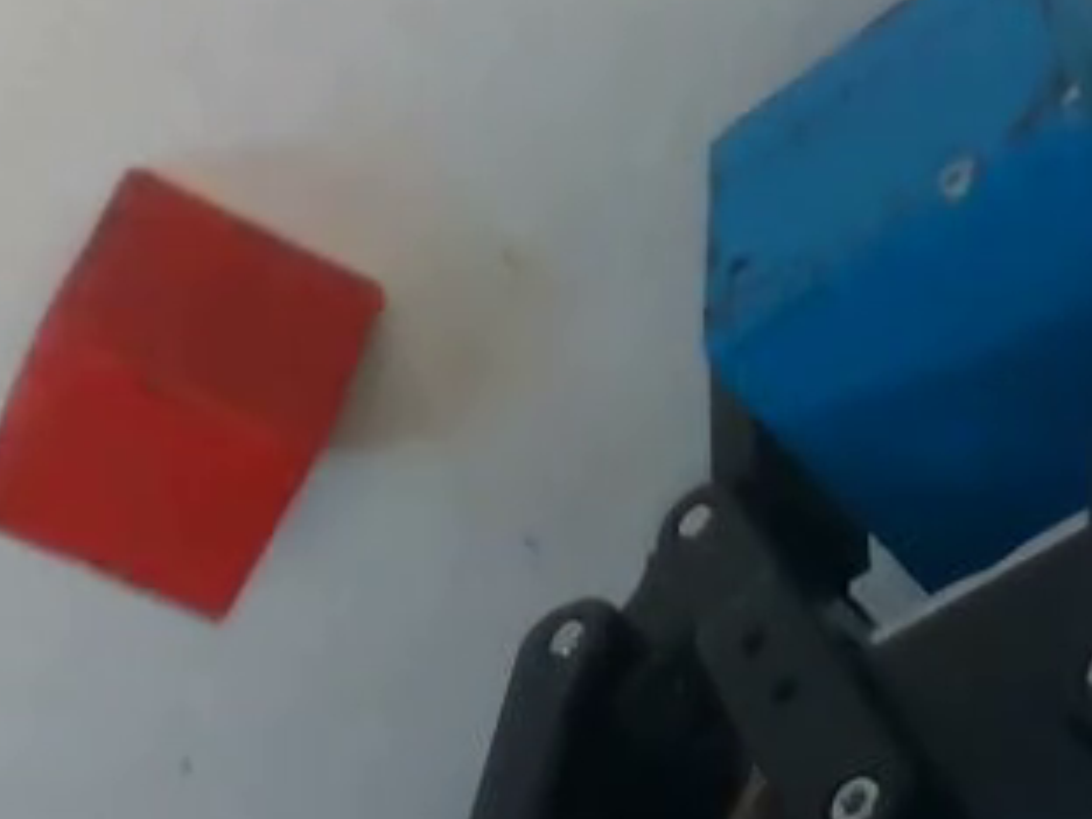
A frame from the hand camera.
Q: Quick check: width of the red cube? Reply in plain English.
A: The red cube has a width of 48 mm.
